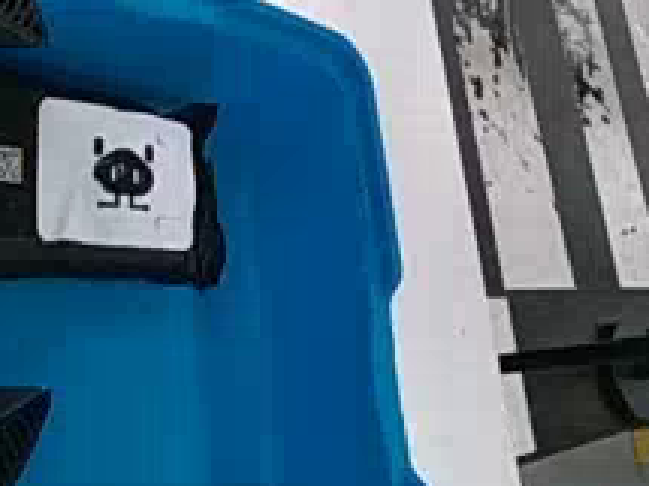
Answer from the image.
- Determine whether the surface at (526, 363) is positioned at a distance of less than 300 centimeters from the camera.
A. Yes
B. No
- A.
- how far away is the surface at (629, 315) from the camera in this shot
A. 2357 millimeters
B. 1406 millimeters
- A.
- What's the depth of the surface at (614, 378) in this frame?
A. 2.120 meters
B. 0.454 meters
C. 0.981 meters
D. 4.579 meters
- A.
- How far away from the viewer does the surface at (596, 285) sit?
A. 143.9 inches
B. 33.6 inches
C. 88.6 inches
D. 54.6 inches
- C.
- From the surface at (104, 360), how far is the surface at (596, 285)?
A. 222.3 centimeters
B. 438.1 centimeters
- A.
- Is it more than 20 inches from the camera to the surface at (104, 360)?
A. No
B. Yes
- A.
